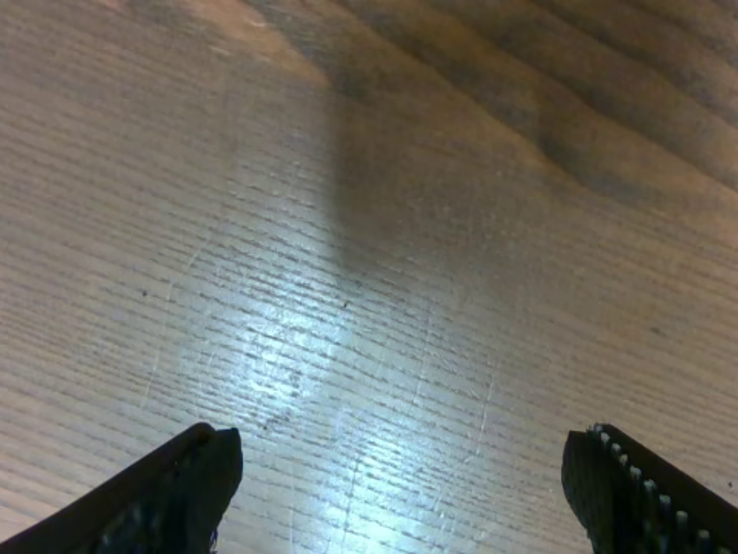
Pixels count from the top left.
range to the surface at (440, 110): 0.14 m
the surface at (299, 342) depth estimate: 0.17 m
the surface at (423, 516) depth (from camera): 0.18 m
